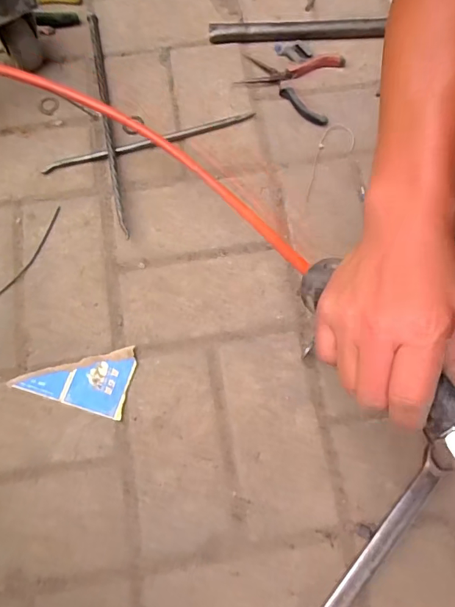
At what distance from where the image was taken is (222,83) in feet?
1.848

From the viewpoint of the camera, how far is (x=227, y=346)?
1.556ft

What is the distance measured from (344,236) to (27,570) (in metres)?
0.461

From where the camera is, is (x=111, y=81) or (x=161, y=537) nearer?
(x=161, y=537)

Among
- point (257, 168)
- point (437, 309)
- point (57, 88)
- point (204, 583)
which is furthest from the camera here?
point (257, 168)

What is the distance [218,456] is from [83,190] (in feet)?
1.108

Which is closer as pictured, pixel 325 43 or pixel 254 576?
pixel 254 576

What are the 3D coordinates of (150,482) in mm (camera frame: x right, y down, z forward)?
(-74, 173, 434)

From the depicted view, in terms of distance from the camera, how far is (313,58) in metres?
0.563

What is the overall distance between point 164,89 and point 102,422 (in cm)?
40.8

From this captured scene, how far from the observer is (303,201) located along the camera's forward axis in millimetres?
523

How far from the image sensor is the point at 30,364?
465 millimetres

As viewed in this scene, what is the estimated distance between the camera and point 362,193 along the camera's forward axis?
53.0 cm

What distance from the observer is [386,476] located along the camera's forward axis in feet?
1.429

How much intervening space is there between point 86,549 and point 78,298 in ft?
0.808

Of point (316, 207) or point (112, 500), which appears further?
point (316, 207)

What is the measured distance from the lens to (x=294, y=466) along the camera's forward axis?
43.8cm

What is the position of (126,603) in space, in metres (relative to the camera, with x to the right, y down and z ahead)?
(-0.091, 0.270, 0.404)

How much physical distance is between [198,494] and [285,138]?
0.416 metres

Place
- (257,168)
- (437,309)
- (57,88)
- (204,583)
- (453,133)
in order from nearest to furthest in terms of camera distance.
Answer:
(437,309)
(453,133)
(204,583)
(57,88)
(257,168)

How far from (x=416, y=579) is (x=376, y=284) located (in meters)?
0.317

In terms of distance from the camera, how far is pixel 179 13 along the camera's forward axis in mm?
601

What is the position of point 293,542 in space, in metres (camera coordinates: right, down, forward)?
(0.062, 0.224, 0.420)
